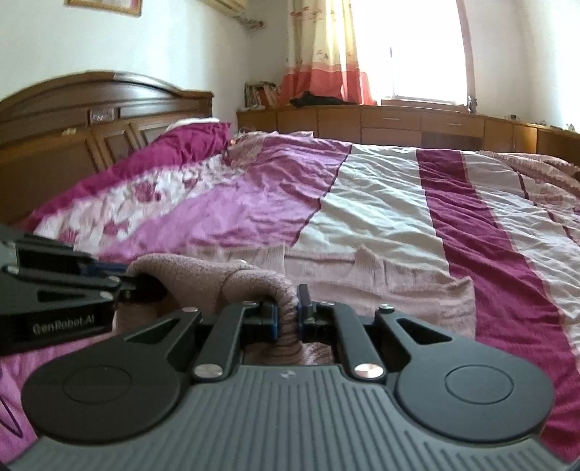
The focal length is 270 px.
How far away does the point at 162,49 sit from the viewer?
1472mm

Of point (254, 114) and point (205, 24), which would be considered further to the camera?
point (254, 114)

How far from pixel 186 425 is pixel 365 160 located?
3.503ft

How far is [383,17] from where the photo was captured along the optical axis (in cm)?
212.1

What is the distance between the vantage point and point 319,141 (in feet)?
4.09

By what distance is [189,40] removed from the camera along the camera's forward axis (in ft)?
5.62

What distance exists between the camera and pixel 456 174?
2.775 ft

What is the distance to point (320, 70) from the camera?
91.50 inches

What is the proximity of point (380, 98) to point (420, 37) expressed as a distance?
90.6cm

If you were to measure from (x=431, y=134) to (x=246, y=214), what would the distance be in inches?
82.55

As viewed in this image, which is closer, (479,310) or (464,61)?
(479,310)

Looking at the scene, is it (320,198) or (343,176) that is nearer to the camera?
(320,198)

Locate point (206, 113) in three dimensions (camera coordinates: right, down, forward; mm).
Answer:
(-683, -931, 2039)

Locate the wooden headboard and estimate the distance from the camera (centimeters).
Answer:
(91,120), 105.6 centimeters

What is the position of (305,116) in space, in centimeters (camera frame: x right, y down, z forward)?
(15.8, -102.6, 238.7)

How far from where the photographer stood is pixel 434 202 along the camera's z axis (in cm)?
66.7

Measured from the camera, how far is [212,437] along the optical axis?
3.6 cm

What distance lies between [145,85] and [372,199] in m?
1.54

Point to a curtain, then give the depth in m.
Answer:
(323, 54), 2.275 m

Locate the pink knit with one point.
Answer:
(381, 283)

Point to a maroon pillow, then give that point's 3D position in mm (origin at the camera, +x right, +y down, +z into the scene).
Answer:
[181,145], at (-518, -391, 1200)
